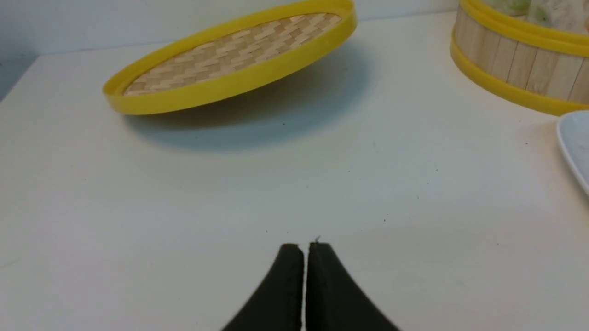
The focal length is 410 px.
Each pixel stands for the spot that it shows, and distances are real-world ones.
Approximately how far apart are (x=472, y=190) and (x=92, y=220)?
0.294 meters

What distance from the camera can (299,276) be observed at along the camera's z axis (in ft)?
0.310

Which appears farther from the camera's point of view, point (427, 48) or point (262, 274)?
point (427, 48)

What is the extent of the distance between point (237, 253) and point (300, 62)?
15.4 centimetres

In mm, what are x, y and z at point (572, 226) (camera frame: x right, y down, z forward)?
(192, 39, 290)

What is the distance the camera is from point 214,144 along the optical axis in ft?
1.259

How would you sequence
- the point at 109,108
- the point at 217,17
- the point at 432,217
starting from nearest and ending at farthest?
the point at 432,217, the point at 109,108, the point at 217,17

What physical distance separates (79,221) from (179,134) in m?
0.121

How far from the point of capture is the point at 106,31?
1.804 feet

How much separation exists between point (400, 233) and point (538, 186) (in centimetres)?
11.9

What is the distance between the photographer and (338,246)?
28.8 cm

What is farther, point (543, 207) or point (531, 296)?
point (543, 207)

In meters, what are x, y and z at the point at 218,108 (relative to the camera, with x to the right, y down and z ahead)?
(-0.080, -0.064, 0.429)

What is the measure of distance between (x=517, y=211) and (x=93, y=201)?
12.85 inches

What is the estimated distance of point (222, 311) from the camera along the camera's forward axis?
0.257 metres

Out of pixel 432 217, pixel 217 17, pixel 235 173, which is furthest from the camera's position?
pixel 217 17

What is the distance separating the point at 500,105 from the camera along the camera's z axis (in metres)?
0.402

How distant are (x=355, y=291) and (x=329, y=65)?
423mm

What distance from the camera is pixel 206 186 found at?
0.343 m

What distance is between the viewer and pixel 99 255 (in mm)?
296

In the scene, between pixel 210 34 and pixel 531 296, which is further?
pixel 210 34

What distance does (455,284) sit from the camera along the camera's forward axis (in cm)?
26.1

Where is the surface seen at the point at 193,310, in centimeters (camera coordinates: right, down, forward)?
(-6.3, 8.6, 25.8)
